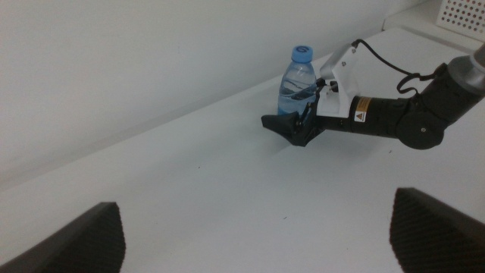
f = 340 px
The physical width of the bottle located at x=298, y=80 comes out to 55 millimeters.
